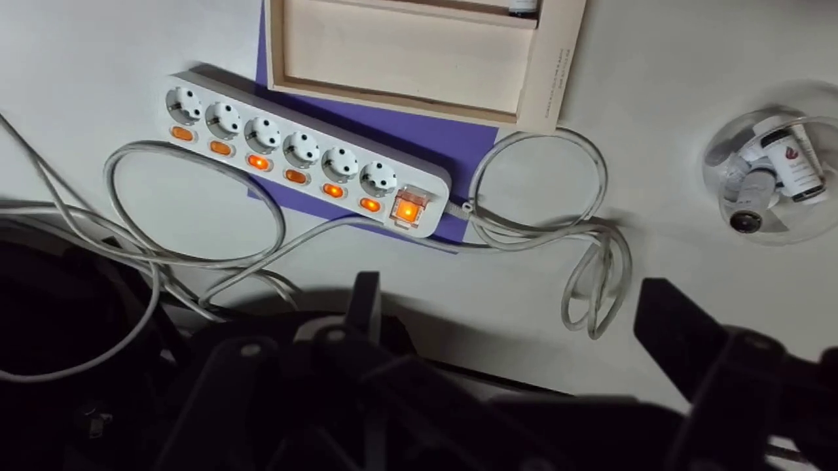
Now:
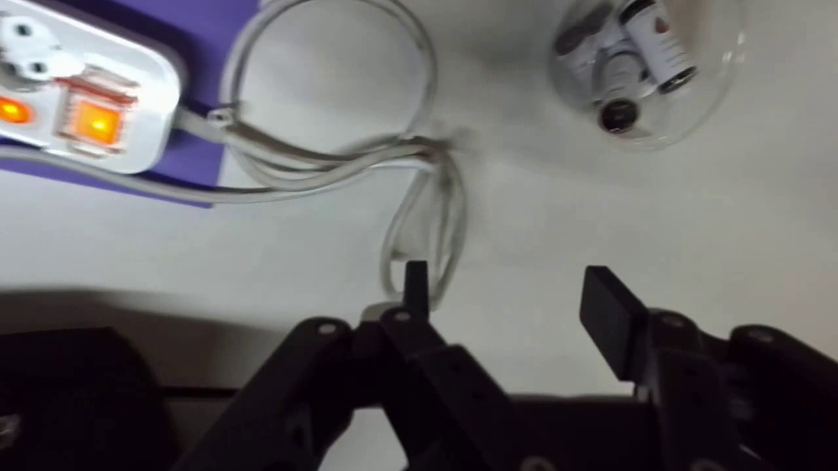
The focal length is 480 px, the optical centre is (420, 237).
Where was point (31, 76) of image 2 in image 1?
[380, 186]
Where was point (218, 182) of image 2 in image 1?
[462, 240]
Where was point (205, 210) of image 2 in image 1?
[453, 255]
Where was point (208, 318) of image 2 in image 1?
[447, 319]
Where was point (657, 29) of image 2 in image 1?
[788, 155]
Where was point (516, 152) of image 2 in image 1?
[673, 229]
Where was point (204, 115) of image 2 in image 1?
[460, 205]
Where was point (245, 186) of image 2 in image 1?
[477, 243]
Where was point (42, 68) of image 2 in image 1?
[385, 183]
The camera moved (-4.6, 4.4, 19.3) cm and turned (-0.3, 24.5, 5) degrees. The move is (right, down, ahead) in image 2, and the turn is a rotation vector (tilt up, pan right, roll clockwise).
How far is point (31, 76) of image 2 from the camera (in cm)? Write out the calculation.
In image 1: (380, 186)
Lens distortion: small
With the camera's turn undone = (380, 186) rotated by (0.3, -24.5, -5) degrees = (146, 190)
Shift in x = 146 − 31 = 115 px
Pixels from centre = 146 − 420 = -274 px
Depth = (focal length × move right − pixels from centre × move ahead) ÷ shift = (480 × (-4.6) − (-274) × 19.3) ÷ 115 = (-2208 − (-5288.2)) ÷ 115 = 3080.2 ÷ 115 = 26.8 cm
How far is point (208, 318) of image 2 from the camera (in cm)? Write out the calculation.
In image 1: (447, 319)
Lens distortion: small
With the camera's turn undone = (447, 319) rotated by (0.3, -24.5, -5) degrees = (241, 328)
Shift in x = 241 − 208 = 33 px
Pixels from centre = 241 − 420 = -179 px
Depth = (focal length × move right − pixels from centre × move ahead) ÷ shift = (480 × (-4.6) − (-179) × 19.3) ÷ 33 = (-2208 − (-3454.7)) ÷ 33 = 1246.7 ÷ 33 = 37.8 cm
